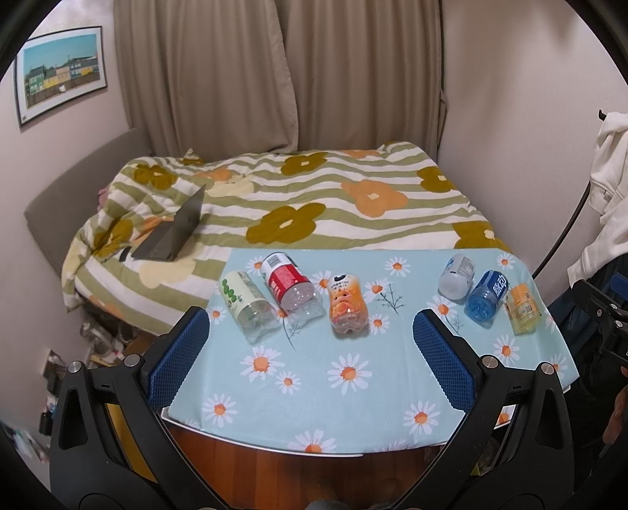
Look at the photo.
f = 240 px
Does the blue daisy cloth @ 353,392 or the half-open laptop @ 173,235 sit farther from the camera?
The half-open laptop.

Camera distance of the red-label cup @ 291,285? A rough figure will do. Write numbers in words.
Fifteen inches.

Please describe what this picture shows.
The picture shows a bedroom in which two black grippers with blue pads are positioned by a table holding several clear containers, with a bed, curtains and a framed picture behind it.

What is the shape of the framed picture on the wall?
The framed picture is rectangular.

distance from camera to the green-label cup @ 245,304? A rough figure will do. Write numbers in words.
Fourteen inches.

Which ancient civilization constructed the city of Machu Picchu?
Machu Picchu was constructed by the Inca civilization.

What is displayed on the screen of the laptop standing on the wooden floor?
The laptop is resting on the bed, not on the floor.

